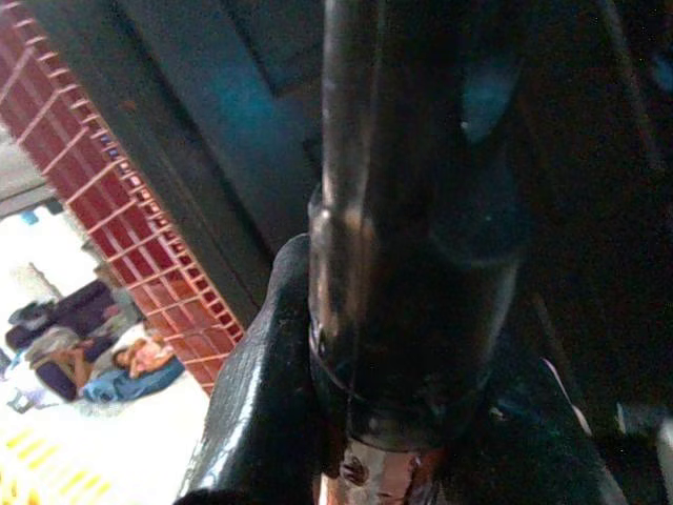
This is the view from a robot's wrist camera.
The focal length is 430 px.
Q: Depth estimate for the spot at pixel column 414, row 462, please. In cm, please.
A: Its depth is about 6.4 centimeters.
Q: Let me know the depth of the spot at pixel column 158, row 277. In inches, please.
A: Maybe 22.3 inches.
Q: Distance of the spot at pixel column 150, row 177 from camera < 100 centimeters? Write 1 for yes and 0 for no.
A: 1
